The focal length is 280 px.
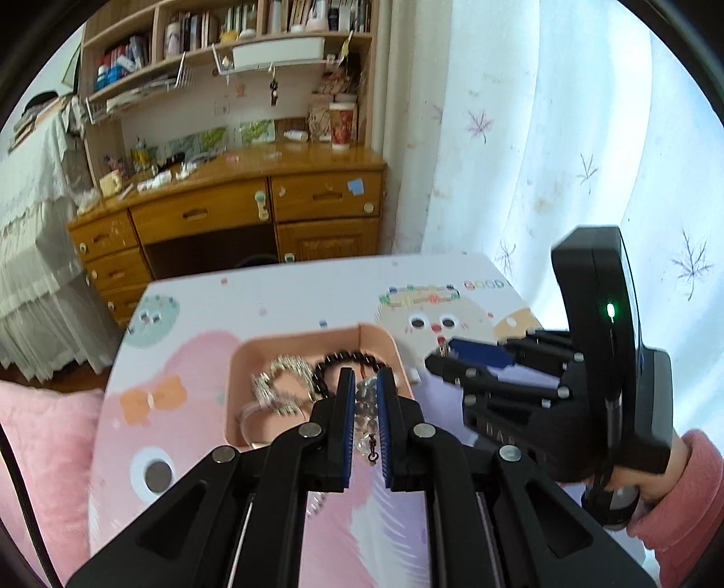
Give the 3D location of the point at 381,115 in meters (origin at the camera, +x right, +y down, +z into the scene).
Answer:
(0.070, -0.635, 0.764)

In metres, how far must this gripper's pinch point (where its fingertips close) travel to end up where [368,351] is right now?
0.204

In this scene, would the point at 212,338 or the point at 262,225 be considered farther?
the point at 262,225

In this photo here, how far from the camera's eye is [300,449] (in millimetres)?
66

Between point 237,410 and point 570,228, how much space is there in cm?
46.9

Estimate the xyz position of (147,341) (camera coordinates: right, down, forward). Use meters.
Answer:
(-0.319, 0.051, 0.326)

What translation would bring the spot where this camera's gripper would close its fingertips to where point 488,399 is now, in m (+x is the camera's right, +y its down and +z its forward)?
(0.071, 0.017, 0.007)

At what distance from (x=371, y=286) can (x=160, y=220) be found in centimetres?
74.1

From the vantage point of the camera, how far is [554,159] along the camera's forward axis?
0.914ft

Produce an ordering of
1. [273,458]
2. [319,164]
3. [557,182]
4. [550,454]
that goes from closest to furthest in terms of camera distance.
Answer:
[273,458] < [550,454] < [557,182] < [319,164]

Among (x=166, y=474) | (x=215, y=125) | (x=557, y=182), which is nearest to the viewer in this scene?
(x=166, y=474)

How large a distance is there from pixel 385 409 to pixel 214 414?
0.261 meters

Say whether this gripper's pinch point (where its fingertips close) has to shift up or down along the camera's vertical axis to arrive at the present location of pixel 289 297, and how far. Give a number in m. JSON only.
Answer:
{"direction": "up", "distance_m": 0.049}

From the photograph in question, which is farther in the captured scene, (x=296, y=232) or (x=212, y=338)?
(x=296, y=232)

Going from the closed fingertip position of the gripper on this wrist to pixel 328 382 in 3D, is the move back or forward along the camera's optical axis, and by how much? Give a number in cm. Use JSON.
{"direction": "forward", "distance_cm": 17.2}

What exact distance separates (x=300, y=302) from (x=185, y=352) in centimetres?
18.2

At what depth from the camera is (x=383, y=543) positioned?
0.181 m

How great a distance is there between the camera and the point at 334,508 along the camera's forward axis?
8.08 inches

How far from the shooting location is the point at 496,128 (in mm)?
391

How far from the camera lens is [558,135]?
10.20 inches

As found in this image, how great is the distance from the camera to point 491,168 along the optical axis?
1.429 ft

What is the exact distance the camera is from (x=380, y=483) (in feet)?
0.739

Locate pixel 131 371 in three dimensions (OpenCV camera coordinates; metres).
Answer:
(-0.322, 0.090, 0.286)

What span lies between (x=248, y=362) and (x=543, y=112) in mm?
526

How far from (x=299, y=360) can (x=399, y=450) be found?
0.254 meters

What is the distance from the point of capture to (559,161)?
0.899ft

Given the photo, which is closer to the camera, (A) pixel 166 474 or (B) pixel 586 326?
(B) pixel 586 326
